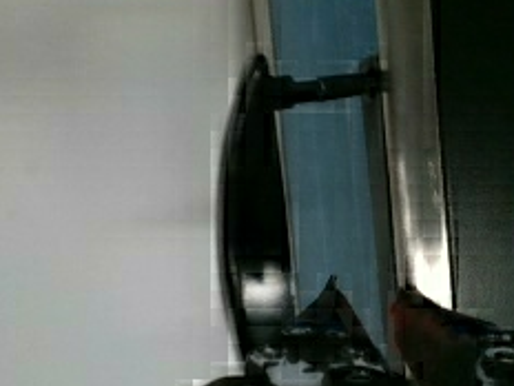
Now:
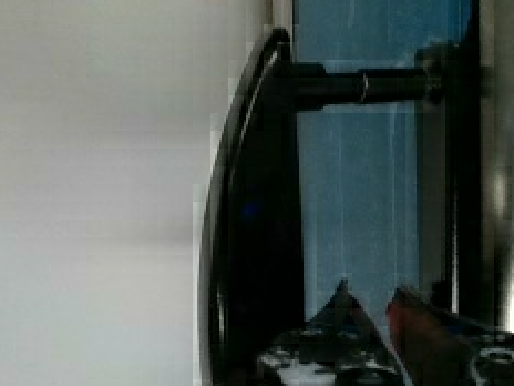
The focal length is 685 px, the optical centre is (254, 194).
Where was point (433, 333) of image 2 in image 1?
on the gripper
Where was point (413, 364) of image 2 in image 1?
on the gripper
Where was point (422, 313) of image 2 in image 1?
on the gripper
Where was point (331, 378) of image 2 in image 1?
on the gripper
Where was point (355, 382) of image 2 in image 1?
on the gripper
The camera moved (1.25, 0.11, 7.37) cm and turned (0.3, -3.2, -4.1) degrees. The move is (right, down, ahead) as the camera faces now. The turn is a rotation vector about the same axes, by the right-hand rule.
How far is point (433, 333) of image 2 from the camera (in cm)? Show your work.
Same point in image 1: it moves with the camera, so can't triangulate
Estimated depth ≈ 14.6 cm
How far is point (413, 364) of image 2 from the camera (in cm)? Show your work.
Same point in image 1: it moves with the camera, so can't triangulate
Estimated depth ≈ 15.8 cm
